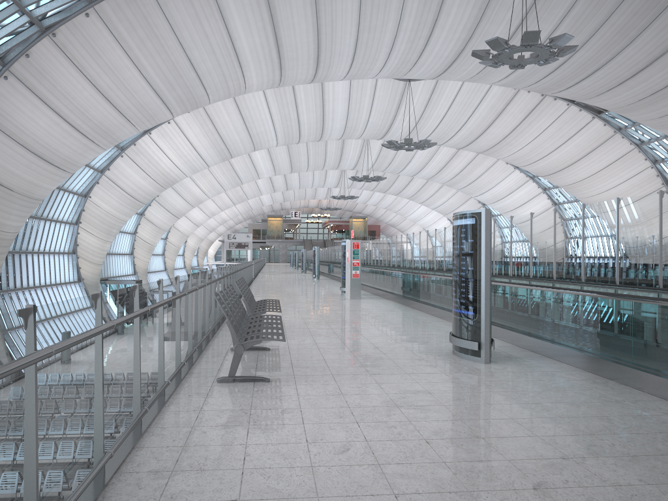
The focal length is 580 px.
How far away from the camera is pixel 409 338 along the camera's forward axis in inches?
362

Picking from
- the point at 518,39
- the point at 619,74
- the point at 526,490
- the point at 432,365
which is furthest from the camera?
the point at 619,74

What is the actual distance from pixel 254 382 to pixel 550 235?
714 centimetres

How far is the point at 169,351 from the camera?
5.91 meters

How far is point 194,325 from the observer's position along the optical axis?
25.5 ft

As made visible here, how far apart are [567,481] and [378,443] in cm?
122

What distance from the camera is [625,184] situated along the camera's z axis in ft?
160

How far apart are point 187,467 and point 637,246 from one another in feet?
23.6

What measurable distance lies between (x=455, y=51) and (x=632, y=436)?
94.5ft

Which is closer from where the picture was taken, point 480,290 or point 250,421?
point 250,421

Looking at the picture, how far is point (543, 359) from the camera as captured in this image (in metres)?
7.37

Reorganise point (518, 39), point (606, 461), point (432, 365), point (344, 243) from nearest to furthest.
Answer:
point (606, 461), point (432, 365), point (344, 243), point (518, 39)

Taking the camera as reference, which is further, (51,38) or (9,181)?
(9,181)

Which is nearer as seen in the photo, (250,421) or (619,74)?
(250,421)

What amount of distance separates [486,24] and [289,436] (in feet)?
91.5

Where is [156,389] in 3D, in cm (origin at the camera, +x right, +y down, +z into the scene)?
(-160, 125, 522)

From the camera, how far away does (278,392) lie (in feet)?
17.9

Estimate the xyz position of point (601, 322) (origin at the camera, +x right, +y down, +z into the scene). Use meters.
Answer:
(3.00, 0.81, 6.48)

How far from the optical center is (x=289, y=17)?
26136 mm

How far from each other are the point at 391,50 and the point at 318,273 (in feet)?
41.5

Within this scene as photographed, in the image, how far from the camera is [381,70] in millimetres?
32450

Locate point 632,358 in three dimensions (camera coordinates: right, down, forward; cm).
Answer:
(306, 111, 593)

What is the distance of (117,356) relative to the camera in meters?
3.89
